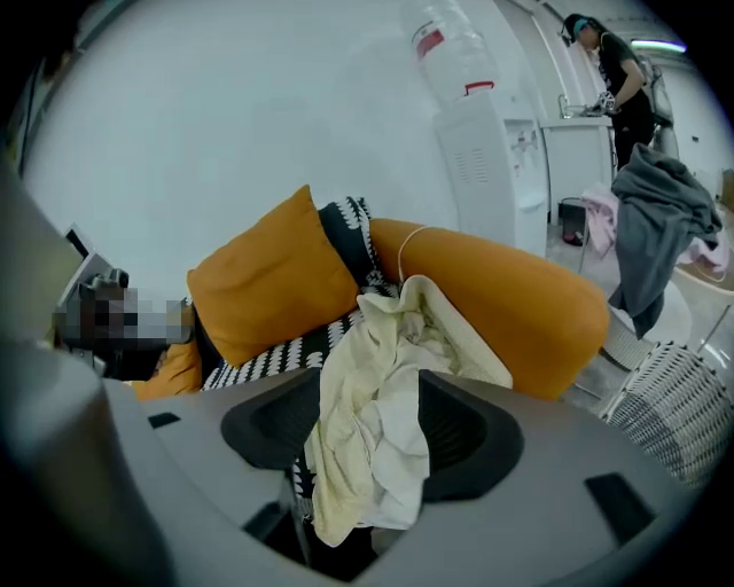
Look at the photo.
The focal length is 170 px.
- how far away is the spot at pixel (281, 243) from the camera in this shot
1. 31.0 in 2. 16.1 in
- 2. 16.1 in
- Please estimate how far the spot at pixel (397, 313) lies from the spot at pixel (281, 243).
1. 22.8 in 2. 13.2 in
- 2. 13.2 in
- Depth comparison between the spot at pixel (397, 313) and the spot at pixel (471, 219): which is farther?
1. the spot at pixel (397, 313) 2. the spot at pixel (471, 219)
- 2. the spot at pixel (471, 219)
- Less than 3.8 in from the camera: is that where the spot at pixel (333, 392) is?
1. No 2. Yes
- 1. No
- What depth would a depth sensor at the camera report for the spot at pixel (459, 276)?
1. 17.2 in 2. 8.1 in
- 2. 8.1 in
